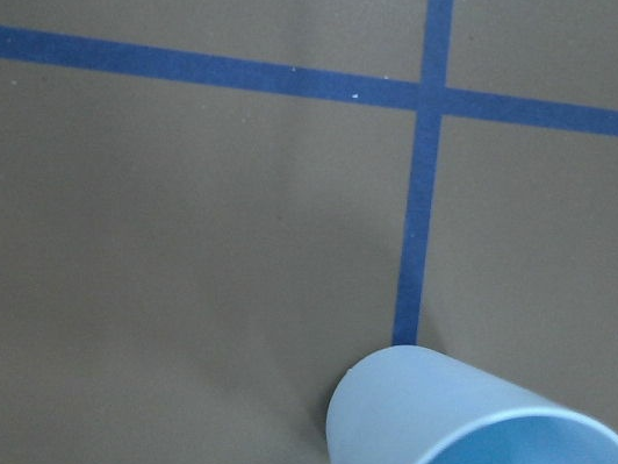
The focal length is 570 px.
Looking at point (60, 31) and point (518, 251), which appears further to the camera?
point (518, 251)

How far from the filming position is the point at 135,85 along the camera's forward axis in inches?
7.58

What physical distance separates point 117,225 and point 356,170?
0.275ft

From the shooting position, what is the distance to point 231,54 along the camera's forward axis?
0.195m

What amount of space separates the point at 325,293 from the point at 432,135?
7.0 centimetres

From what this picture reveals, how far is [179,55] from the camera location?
0.634 feet

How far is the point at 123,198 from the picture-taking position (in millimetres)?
196

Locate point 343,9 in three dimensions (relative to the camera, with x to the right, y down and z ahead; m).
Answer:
(0.012, -0.078, 0.198)

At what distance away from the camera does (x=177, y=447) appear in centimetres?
20.7

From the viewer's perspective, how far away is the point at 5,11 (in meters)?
0.186

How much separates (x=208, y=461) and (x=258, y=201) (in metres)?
0.095

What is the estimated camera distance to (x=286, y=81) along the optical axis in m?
0.198

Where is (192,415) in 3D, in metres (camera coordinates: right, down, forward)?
(-0.041, 0.065, 0.207)

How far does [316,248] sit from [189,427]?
0.078 meters

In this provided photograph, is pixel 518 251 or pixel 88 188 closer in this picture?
pixel 88 188

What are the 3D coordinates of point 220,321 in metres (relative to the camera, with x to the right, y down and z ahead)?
(-0.031, 0.031, 0.204)

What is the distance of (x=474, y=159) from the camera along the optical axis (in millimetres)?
209

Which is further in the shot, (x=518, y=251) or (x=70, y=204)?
(x=518, y=251)

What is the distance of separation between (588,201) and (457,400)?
116mm

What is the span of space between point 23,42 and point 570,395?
0.780 ft

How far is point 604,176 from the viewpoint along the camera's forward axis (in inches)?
8.51
